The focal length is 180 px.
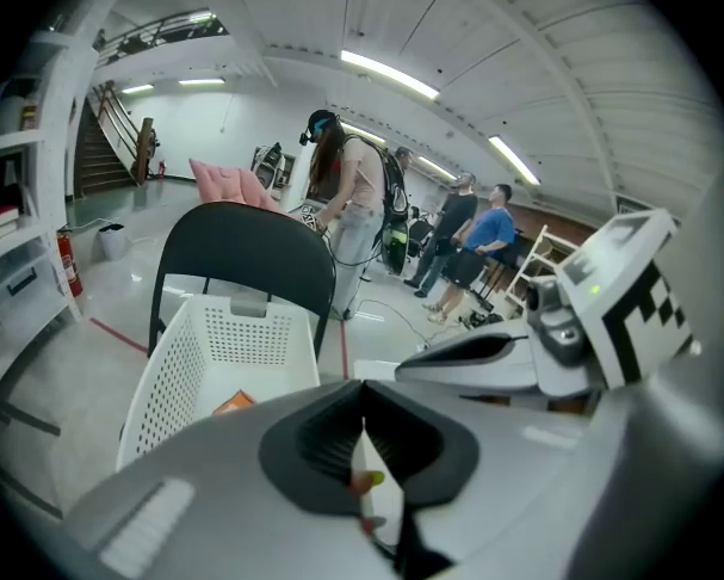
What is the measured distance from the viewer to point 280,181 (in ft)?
10.506

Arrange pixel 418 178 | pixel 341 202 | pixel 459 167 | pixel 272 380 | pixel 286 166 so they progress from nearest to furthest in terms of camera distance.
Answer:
pixel 272 380 < pixel 341 202 < pixel 286 166 < pixel 459 167 < pixel 418 178

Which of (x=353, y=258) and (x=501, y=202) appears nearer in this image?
(x=353, y=258)

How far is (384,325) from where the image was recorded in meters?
1.590

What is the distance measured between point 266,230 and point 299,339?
0.837 feet

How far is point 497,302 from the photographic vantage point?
3184 mm

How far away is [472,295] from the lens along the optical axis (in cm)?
386.3

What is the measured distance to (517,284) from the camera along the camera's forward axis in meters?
3.041

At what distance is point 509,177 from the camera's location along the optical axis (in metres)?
3.006

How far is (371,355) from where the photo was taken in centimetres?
121.1

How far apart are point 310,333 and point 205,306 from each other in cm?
23.1

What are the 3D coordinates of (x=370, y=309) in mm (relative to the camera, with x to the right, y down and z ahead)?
(81, 190, 1721)

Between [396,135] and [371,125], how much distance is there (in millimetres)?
672

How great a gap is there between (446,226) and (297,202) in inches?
158.36

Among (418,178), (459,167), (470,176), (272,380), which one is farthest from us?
(418,178)

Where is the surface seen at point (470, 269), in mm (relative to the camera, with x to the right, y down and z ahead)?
(1108, -214, 1675)

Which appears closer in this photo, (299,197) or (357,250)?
(357,250)

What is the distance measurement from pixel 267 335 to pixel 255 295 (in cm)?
105.8

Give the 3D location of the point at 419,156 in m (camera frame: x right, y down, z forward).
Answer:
(1.512, -3.503, 3.985)

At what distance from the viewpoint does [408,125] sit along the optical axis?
10.179 feet

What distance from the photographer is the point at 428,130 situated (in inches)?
116.75

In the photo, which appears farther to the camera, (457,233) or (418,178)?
(418,178)

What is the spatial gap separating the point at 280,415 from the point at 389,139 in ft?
17.539
